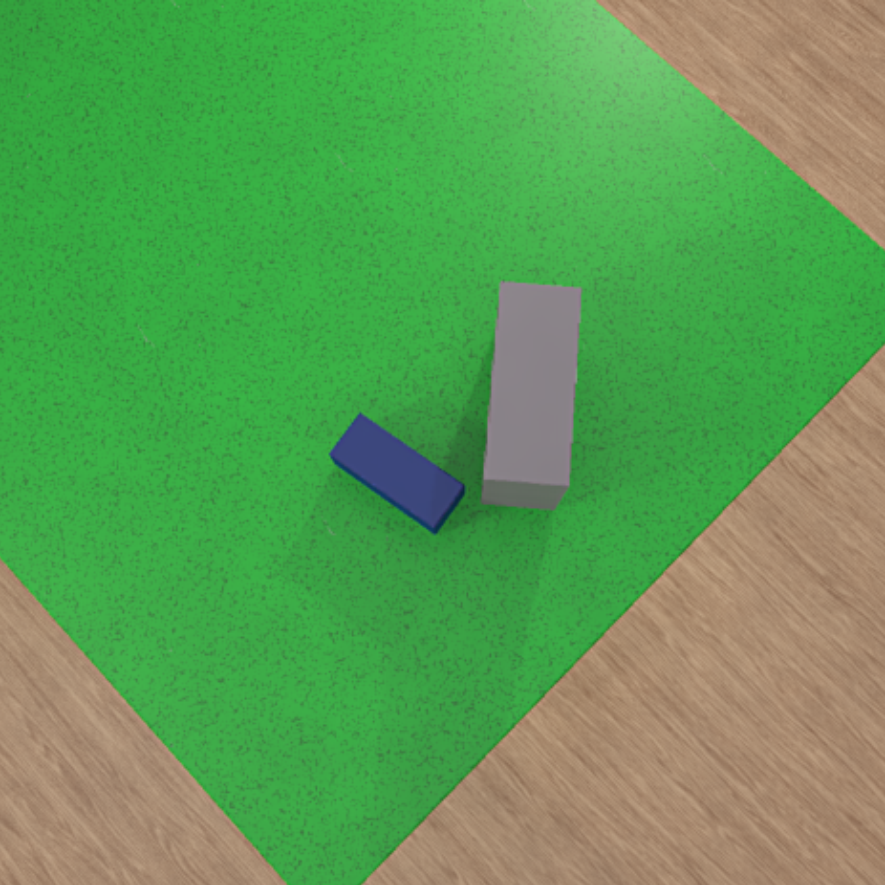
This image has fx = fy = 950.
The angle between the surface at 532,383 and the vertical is 90°.
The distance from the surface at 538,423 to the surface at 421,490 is 5 inches.
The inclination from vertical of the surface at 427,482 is 90°.
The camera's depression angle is 77°.
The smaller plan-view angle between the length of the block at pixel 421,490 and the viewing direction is 50°.
